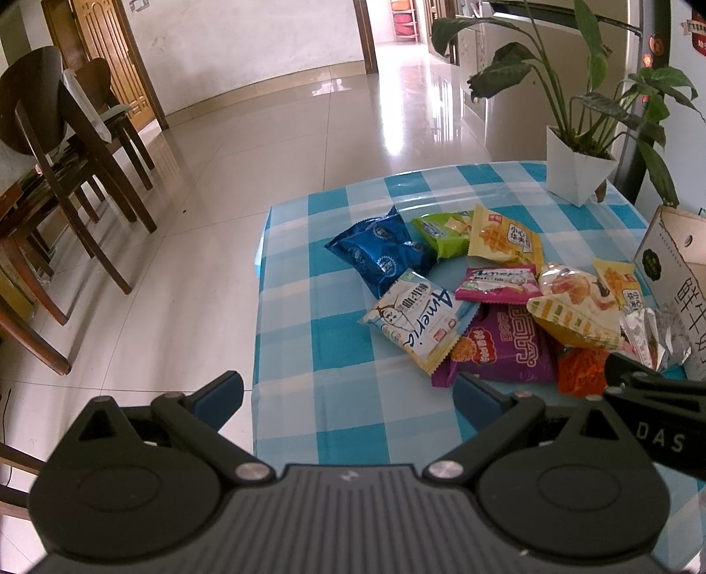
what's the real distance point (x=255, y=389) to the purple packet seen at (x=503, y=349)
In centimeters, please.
21.8
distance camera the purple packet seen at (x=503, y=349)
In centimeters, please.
22.3
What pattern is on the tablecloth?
It has a blue and white checkered pattern.
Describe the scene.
A pile of colorful snack packets sits on a table covered with a cloth, near a potted plant and a cardboard box. Behind it is a room with a shiny tiled floor, dark wooden chairs and a wooden door. Black gripper parts fill the bottom of the view.
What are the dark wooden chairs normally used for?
They are used for sitting on.
